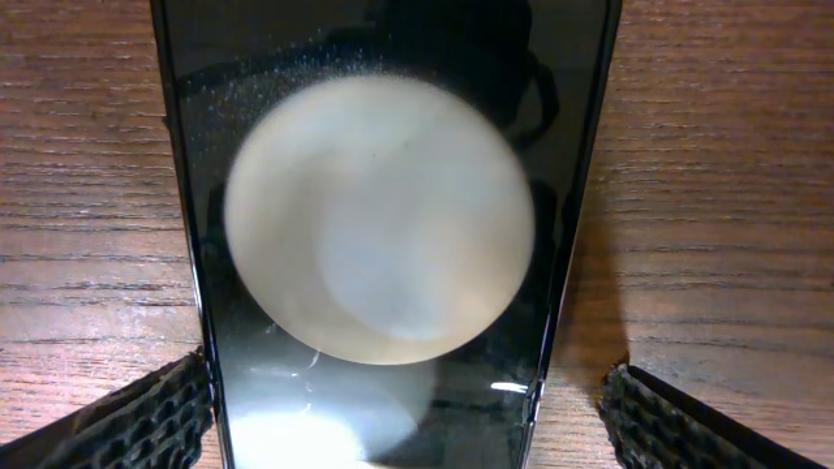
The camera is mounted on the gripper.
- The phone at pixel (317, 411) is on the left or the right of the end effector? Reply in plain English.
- Confirmed: left.
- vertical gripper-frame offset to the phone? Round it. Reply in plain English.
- 1 centimetre down in the wrist view.
